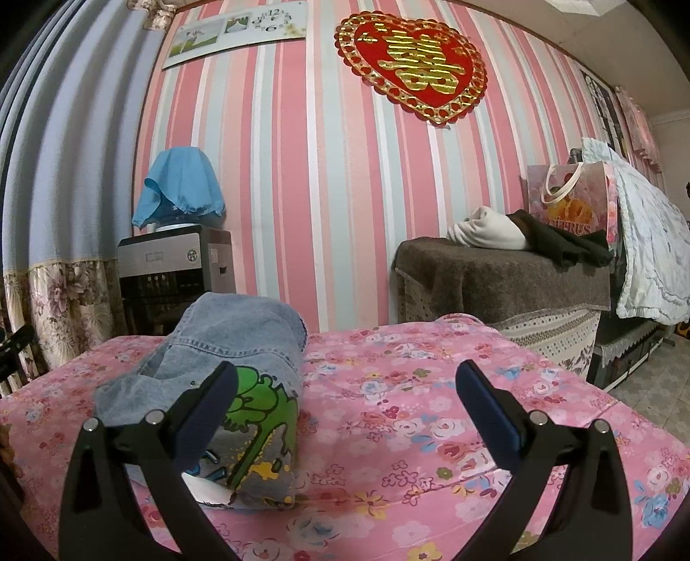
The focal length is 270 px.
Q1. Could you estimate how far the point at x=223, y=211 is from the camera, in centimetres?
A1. It's 97.2 cm away.

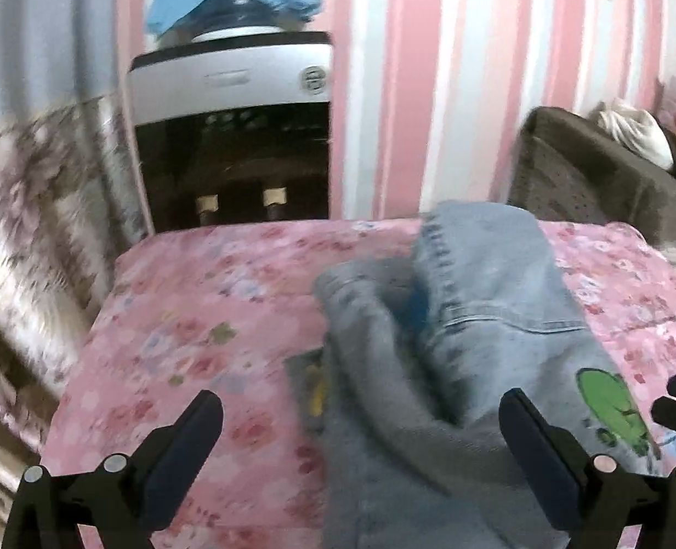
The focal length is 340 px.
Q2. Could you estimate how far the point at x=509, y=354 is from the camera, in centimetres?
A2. It's 17.1 cm away.

